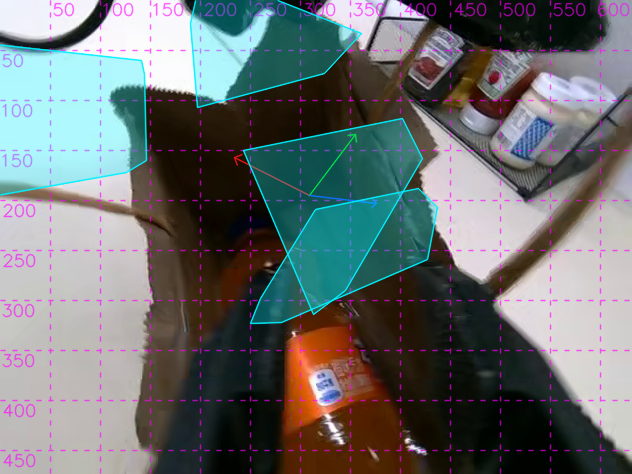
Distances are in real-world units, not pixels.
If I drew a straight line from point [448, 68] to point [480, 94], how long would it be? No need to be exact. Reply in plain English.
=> Straight-line distance, point [448, 68] to point [480, 94]: 0.06 meters.
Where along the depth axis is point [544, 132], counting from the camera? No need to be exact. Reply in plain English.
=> The depth at point [544, 132] is 0.45 meters.
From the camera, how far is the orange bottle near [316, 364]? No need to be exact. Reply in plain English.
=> Measured from the camera, the orange bottle near [316, 364] is 0.17 meters away.
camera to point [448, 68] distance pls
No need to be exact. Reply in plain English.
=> From the viewpoint of this photo, point [448, 68] is 0.49 meters away.
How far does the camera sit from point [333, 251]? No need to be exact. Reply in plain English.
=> The depth at point [333, 251] is 0.24 meters.
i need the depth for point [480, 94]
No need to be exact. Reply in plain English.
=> The distance from the camera to point [480, 94] is 0.51 meters.
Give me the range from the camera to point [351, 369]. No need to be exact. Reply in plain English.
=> The estimated depth of point [351, 369] from the camera is 0.17 meters.
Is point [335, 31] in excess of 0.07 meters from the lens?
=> Yes.
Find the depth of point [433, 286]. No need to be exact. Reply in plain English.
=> In camera coordinates, point [433, 286] has a depth of 0.08 meters.
